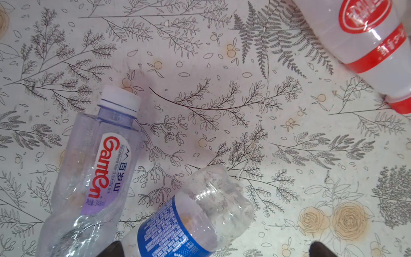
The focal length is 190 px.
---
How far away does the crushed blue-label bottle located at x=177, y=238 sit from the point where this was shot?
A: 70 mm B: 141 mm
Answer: B
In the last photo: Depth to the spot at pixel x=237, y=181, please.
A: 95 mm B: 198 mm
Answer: B
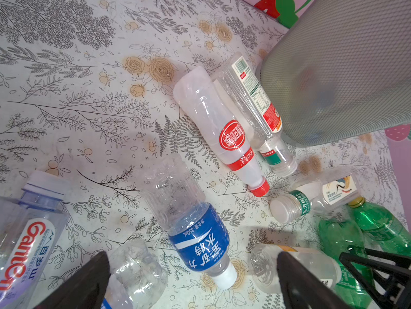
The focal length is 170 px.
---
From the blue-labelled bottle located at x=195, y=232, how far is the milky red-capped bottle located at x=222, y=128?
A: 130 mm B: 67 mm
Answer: A
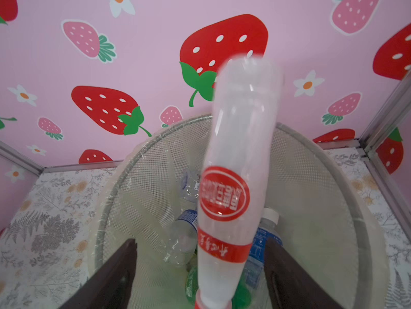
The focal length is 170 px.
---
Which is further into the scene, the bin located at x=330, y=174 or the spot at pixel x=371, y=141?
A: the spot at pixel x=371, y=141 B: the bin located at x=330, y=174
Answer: A
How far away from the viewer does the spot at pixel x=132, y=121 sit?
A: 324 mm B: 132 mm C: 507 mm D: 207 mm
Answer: C
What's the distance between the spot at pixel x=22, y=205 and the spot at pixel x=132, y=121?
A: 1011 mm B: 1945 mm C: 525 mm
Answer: C
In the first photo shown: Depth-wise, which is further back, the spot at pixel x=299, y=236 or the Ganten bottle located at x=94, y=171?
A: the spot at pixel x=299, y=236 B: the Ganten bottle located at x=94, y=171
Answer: A
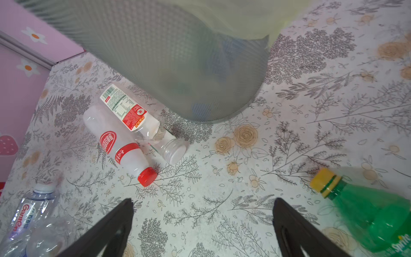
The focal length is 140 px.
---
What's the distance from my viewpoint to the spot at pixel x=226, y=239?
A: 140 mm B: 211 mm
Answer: B
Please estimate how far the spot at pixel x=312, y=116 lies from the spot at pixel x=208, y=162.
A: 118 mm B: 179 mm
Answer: B
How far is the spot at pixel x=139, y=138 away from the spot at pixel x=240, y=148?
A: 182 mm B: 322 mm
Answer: A
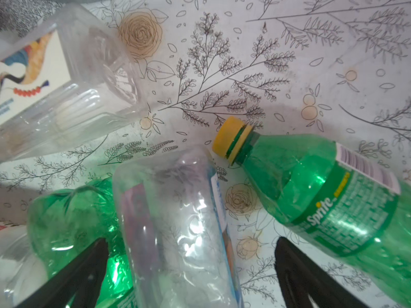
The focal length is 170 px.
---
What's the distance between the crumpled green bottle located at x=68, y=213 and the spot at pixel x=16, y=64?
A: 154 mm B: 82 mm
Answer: B
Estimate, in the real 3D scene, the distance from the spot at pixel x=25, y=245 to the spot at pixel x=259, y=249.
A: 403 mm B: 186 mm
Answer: B
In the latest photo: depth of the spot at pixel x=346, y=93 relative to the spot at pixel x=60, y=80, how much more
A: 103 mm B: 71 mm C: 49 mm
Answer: B
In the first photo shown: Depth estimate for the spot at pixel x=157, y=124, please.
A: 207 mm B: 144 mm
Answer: A
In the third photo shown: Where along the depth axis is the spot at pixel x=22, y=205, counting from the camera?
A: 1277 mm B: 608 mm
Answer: B
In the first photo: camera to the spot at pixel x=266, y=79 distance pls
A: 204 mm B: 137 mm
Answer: A
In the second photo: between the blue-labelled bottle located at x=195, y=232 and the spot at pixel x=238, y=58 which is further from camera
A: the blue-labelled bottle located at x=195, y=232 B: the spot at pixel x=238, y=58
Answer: B
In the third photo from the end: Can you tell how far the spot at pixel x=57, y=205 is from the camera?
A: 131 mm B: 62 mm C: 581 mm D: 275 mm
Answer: C
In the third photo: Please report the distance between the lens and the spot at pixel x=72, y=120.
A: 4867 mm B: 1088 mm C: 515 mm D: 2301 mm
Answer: C
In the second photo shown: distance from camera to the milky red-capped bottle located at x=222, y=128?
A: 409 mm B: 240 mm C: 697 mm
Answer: B
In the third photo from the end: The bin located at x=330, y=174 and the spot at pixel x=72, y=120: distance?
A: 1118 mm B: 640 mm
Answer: B
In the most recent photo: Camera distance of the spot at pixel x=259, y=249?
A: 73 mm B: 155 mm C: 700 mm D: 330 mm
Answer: B
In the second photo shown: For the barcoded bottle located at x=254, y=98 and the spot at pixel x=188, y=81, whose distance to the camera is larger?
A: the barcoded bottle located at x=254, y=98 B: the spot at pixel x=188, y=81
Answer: A
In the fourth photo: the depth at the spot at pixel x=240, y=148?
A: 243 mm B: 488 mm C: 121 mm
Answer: A
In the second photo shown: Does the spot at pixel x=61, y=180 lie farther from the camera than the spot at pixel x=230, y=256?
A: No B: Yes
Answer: A
